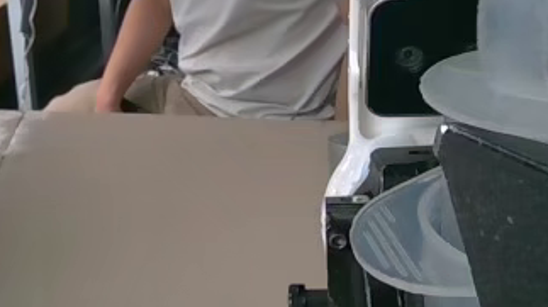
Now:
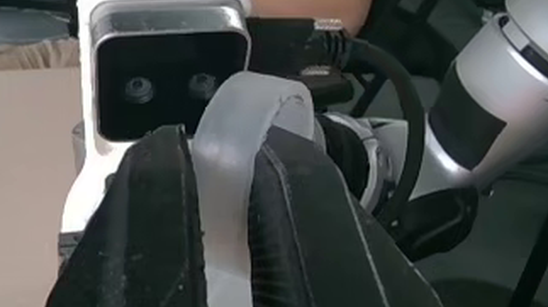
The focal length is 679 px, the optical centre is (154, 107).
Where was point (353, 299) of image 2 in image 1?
on the gripper
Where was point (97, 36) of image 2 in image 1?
moved
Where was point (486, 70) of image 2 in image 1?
out of view
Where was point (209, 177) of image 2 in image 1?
moved
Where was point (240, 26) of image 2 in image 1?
moved
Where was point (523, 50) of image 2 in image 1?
out of view
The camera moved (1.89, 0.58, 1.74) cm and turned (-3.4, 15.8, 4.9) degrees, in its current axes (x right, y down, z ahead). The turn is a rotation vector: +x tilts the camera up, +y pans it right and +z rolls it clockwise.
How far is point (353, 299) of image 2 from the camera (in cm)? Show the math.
Match in image 1: it moves with the camera, so can't triangulate
Depth by eye ≈ 6.2 cm
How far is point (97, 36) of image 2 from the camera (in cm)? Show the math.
Match in image 1: it moved, so can't triangulate
Depth by eye ≈ 16.5 cm
